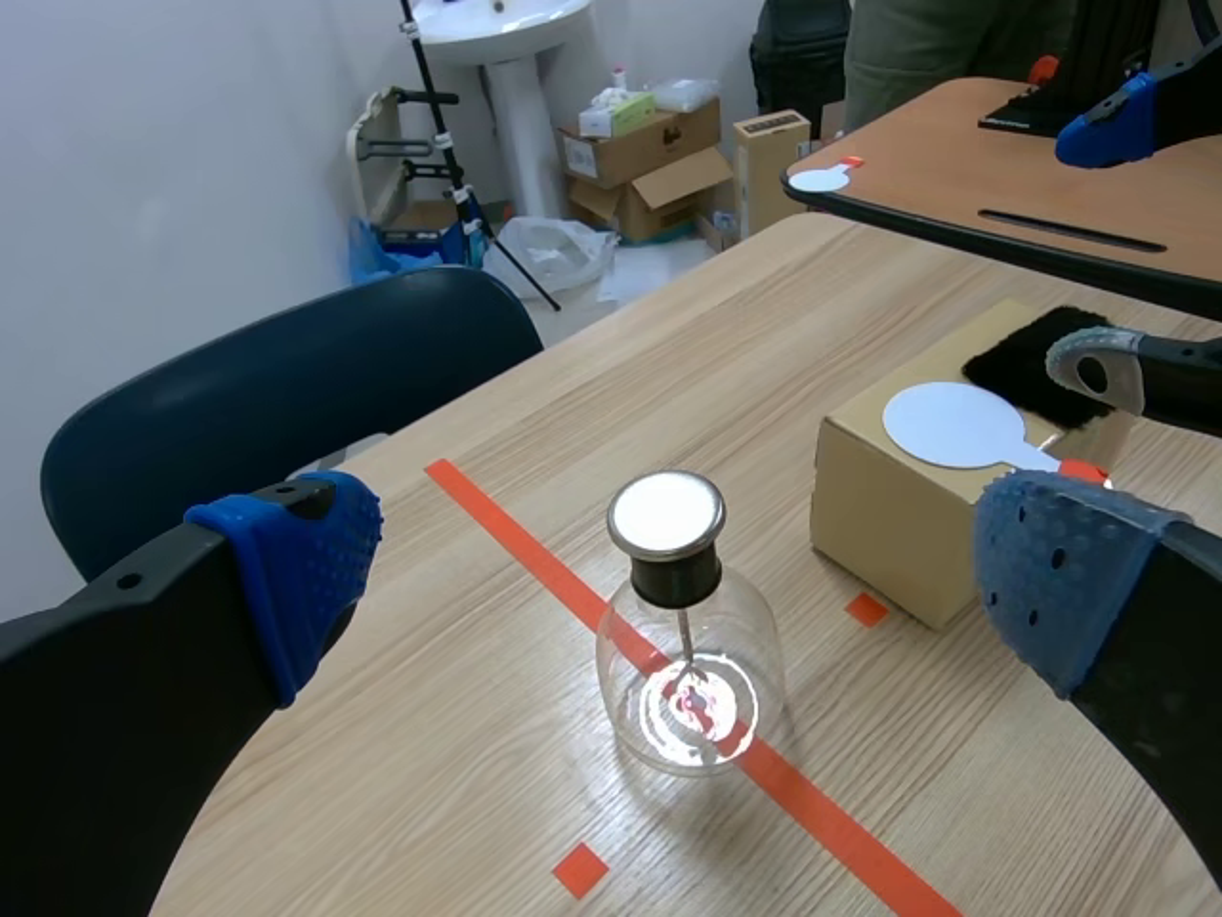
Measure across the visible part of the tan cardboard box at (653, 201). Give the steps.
Actual size ≈ 19.4 cm
Endpoints: (647, 174), (661, 233)
Apparent size = √((661 − 647)² + (233 − 174)²) = 61 px
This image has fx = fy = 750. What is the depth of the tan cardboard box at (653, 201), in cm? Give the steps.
Distance from the camera = focal length × actual size / apparent size = 750 × 19.4 / 61 = 238.5 cm
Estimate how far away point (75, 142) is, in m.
1.055
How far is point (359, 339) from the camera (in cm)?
67.6
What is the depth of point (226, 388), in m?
0.629
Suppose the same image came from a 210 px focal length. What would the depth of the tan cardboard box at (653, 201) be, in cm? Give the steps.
Distance from the camera = focal length × actual size / apparent size = 210 × 19.4 / 61 = 66.8 cm
